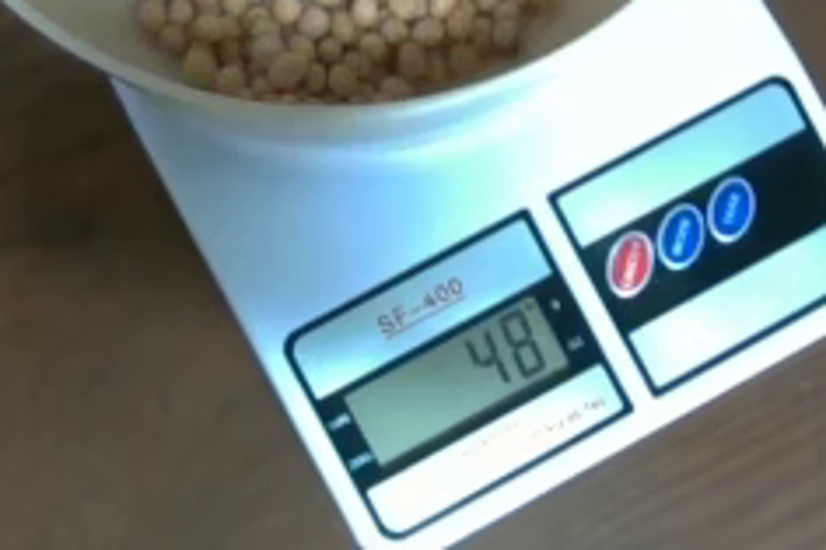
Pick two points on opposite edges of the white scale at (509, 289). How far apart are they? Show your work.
Physical span ≈ 15.1 cm
Edges: (249, 335), (788, 44)
Apparent span = sqrt((788 - 249)^2 + (335 - 44)^2) = 613 px
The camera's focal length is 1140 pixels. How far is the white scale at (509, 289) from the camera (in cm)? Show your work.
Distance = focal length * physical span / apparent span = 1140 * 15.1 / 613 = 28.1 cm
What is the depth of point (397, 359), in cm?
27.1
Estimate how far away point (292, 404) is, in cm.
26.8
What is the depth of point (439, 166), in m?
0.275
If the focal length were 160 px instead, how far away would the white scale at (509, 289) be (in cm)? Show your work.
Distance = focal length * physical span / apparent span = 160 * 15.1 / 613 = 3.9 cm
